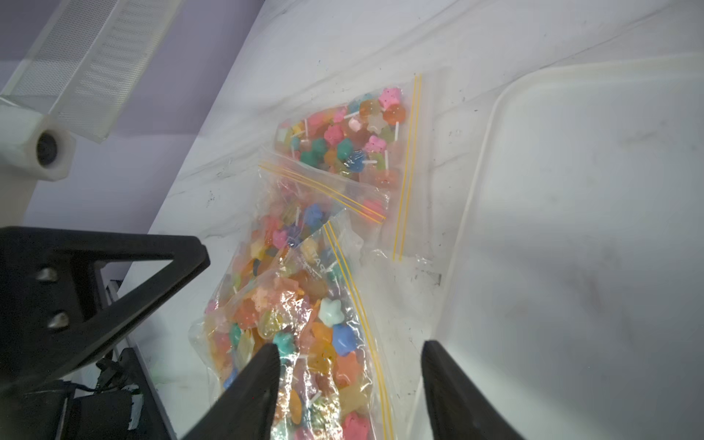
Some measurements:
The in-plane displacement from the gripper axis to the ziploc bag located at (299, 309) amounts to 4 cm left and 8 cm down.
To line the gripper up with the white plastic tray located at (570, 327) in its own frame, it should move 13 cm right and 3 cm down.
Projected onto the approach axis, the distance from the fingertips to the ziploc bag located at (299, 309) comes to 10 cm.
